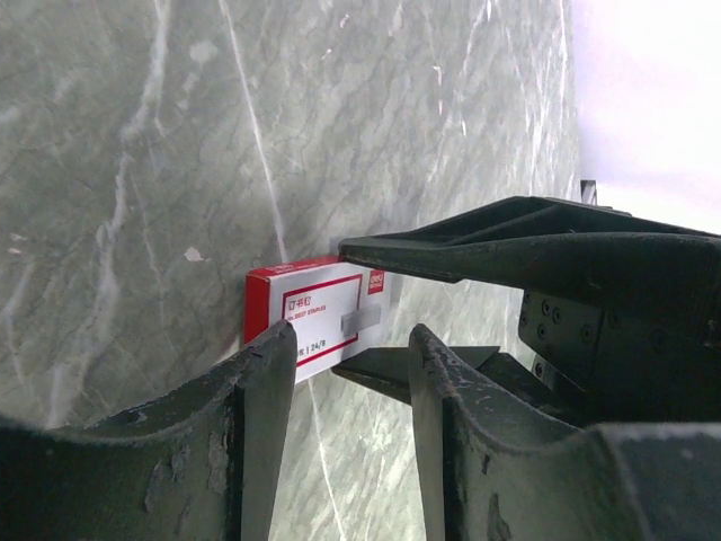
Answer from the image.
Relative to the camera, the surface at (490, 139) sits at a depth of 30.8 cm.
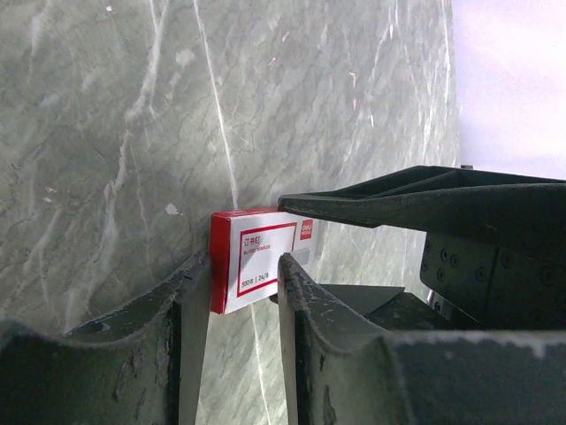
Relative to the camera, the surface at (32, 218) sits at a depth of 9.7 cm.
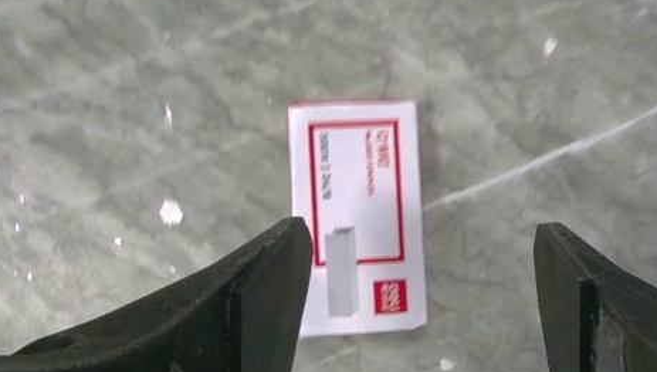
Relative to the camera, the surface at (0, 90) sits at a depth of 20.6 cm.
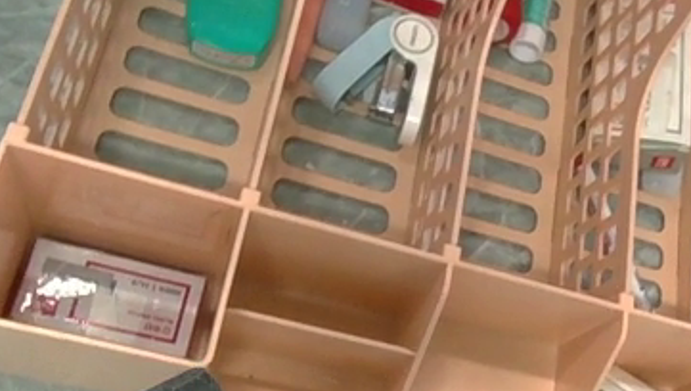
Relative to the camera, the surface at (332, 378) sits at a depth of 37.0 cm.
